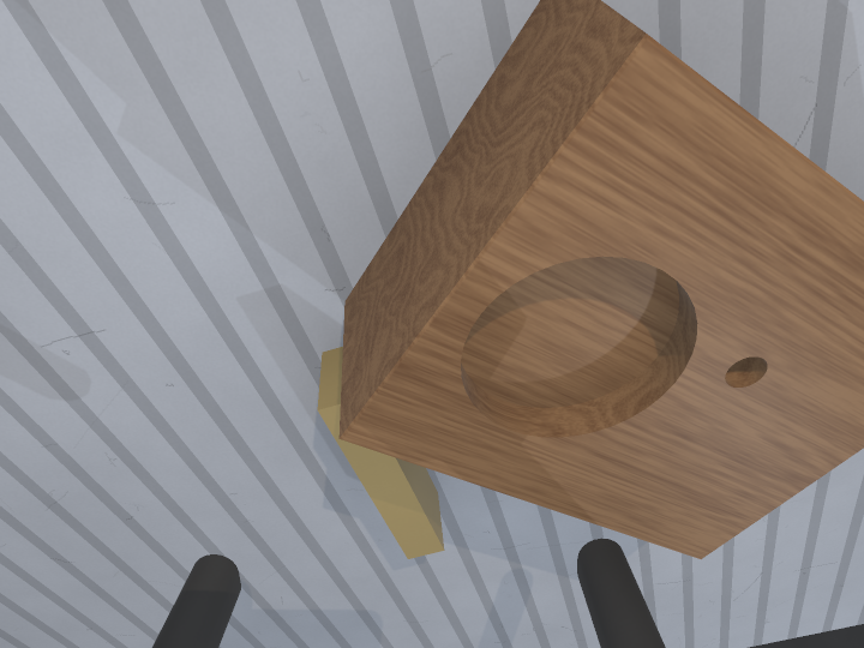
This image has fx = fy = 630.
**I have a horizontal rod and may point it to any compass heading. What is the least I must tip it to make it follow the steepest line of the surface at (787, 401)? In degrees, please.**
Approximately 0°.

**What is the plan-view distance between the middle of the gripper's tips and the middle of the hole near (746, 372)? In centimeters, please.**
Approximately 9.5 cm.

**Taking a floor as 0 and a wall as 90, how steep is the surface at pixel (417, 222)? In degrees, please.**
Approximately 90°.

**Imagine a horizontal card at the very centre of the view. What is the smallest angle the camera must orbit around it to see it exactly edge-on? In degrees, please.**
Approximately 51°.

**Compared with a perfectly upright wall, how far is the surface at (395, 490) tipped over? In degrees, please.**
Approximately 90°.

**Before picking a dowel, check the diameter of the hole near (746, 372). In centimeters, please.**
Approximately 0.8 cm.

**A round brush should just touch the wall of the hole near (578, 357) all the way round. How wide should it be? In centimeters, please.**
Approximately 4.4 cm.

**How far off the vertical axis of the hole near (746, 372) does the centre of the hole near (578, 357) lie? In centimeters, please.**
Approximately 3.5 cm.

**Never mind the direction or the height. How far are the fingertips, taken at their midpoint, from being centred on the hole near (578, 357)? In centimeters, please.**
Approximately 8.1 cm.

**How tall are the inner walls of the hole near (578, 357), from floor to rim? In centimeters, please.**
Approximately 0.8 cm.

